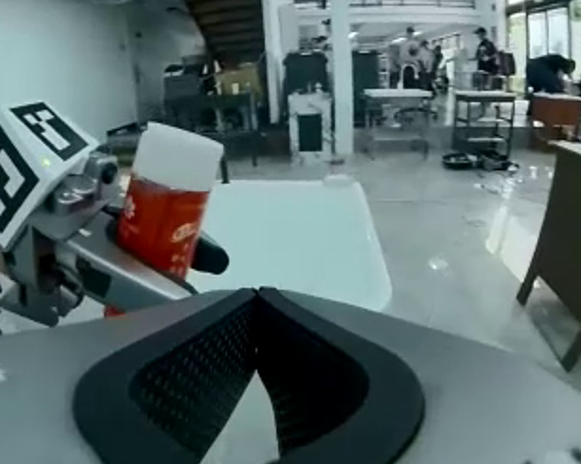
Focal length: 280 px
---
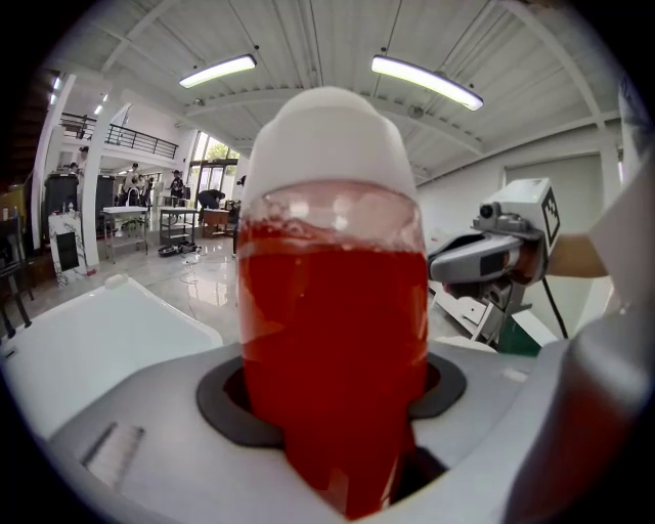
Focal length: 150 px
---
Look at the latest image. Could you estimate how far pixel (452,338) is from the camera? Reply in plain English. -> In camera coordinates, pixel (452,338) has a depth of 1.08 m.
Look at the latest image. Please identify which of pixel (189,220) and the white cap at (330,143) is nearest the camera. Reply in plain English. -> Of the two, pixel (189,220) and the white cap at (330,143), the one nearest the camera is the white cap at (330,143).
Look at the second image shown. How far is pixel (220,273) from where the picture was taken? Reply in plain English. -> Pixel (220,273) has a depth from the camera of 1.81 m.
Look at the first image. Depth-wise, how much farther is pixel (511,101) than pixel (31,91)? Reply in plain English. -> Relative to the camera, pixel (511,101) is deeper than pixel (31,91) by 0.47 m.
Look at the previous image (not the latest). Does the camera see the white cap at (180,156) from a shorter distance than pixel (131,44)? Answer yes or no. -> Yes.
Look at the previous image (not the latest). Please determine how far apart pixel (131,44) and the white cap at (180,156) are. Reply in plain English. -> The direct distance between pixel (131,44) and the white cap at (180,156) works out to 5.45 m.
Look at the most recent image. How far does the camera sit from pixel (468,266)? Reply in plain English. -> The photo places pixel (468,266) at a depth of 0.10 m.
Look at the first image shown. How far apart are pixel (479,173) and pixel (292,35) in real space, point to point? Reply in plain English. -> The segment joining pixel (479,173) and pixel (292,35) has a length of 3.08 m.
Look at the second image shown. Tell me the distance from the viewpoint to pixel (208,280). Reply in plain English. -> The range from the camera to pixel (208,280) is 1.56 m.
